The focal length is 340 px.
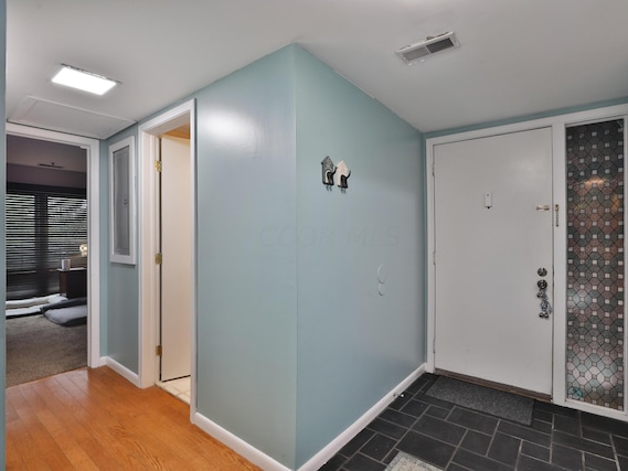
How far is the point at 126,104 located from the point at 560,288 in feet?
12.1

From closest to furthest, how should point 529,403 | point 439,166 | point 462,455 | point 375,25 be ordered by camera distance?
point 375,25, point 462,455, point 529,403, point 439,166

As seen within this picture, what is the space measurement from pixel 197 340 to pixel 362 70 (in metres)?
2.14

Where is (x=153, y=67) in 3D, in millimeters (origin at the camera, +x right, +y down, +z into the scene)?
(-968, -1020, 2105)

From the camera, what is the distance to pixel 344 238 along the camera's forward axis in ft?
7.26

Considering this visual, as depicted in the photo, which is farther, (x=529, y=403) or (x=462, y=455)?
(x=529, y=403)

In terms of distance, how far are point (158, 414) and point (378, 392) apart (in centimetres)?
167

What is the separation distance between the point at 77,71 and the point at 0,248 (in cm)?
147

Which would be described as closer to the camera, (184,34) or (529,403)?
(184,34)

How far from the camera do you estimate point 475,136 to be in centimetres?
300

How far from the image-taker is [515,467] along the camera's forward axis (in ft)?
6.39

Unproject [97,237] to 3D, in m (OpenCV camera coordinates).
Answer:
(-2.19, 0.02, 3.54)

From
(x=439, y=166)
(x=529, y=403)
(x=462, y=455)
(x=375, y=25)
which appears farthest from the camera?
(x=439, y=166)

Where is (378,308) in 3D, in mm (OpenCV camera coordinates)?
(493, 555, 2560)

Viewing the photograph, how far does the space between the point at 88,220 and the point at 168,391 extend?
1871 mm

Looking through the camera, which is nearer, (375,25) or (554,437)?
(375,25)

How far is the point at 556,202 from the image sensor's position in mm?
2611

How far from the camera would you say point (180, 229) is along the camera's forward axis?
321cm

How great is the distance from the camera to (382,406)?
8.45 ft

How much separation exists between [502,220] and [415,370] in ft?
5.16

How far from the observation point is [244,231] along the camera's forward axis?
210cm

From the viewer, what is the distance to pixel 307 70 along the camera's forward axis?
1.91 m

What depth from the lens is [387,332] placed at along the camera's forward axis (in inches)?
106
